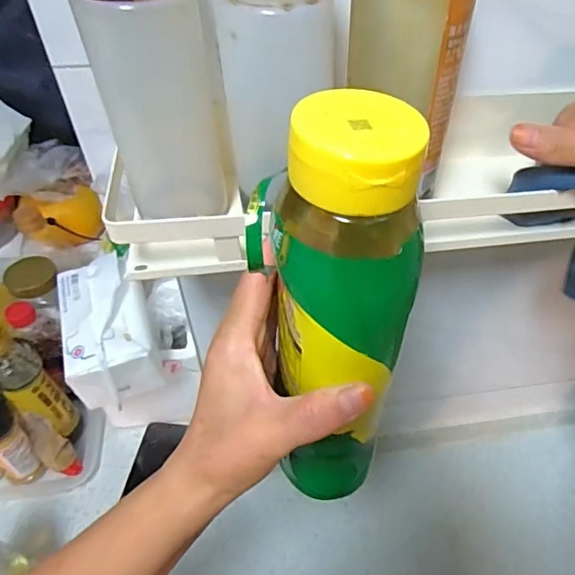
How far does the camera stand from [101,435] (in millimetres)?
780

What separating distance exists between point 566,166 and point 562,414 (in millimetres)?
578

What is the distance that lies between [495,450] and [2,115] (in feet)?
2.941

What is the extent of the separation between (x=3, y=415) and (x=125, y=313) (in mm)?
201

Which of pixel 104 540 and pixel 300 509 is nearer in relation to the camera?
pixel 104 540

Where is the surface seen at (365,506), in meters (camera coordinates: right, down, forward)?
(0.108, 0.299, 0.676)

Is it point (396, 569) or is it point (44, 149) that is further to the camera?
point (44, 149)

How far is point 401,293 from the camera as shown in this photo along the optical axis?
216 millimetres

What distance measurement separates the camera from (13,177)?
32.30 inches

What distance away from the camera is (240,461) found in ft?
0.784

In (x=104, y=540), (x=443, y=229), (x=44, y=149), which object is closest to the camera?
(x=104, y=540)

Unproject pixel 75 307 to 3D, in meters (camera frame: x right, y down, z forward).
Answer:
(-0.245, 0.025, 0.631)

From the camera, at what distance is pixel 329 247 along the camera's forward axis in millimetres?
208

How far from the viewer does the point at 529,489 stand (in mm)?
689

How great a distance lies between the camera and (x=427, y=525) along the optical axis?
64.6 centimetres

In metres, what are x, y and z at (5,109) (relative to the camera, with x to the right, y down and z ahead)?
(-0.419, -0.268, 0.832)

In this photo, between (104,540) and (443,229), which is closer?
(104,540)

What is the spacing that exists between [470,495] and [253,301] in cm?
57.7

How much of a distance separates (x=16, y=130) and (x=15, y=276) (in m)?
0.252

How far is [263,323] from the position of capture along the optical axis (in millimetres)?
265

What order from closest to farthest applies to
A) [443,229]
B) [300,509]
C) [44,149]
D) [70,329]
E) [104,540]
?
[104,540], [443,229], [70,329], [300,509], [44,149]

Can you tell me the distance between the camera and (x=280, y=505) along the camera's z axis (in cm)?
68.5

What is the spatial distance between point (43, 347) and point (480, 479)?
25.11 inches
